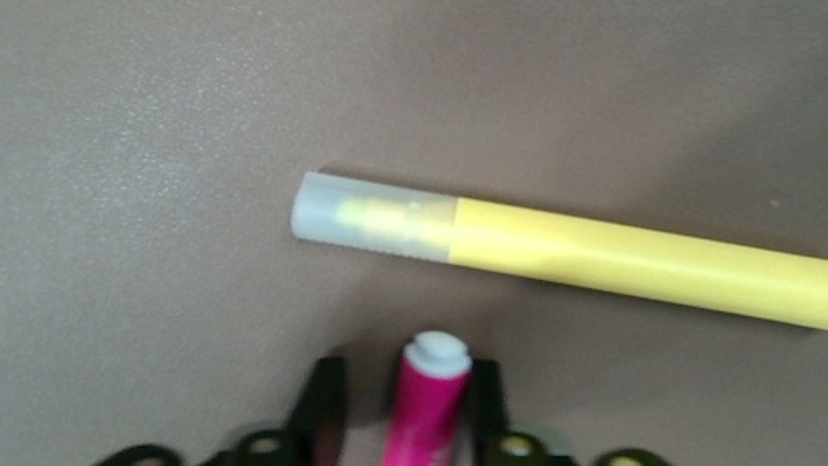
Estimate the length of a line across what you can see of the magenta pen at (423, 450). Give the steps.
Physical span ~ 1.6 cm
Edges: (386, 443), (450, 456)
Span in the image = sqrt((450 - 386)**2 + (456 - 443)**2) = 65 px
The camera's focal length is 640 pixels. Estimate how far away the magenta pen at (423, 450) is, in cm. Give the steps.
Distance = focal length * physical span / span in the image = 640 * 1.6 / 65 = 15.8 cm
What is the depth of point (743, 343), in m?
0.156
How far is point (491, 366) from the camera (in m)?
0.151
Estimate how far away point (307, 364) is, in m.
0.159
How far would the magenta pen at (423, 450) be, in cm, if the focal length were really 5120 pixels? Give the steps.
Distance = focal length * physical span / span in the image = 5120 * 1.6 / 65 = 126.0 cm
